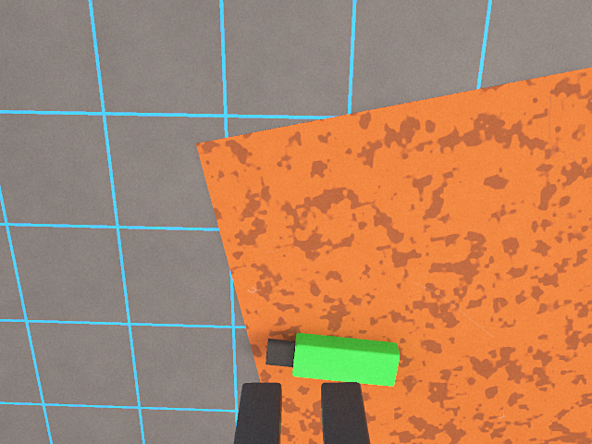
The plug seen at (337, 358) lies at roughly 18.6 centimeters from the camera.
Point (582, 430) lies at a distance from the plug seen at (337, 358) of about 10.5 centimeters.
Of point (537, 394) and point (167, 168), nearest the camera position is point (167, 168).
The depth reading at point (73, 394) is 20.8 centimeters.
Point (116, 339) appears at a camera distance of 19.8 centimeters.
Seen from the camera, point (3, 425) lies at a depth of 21.5 centimeters.
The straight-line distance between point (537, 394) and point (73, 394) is 18.1 centimeters.
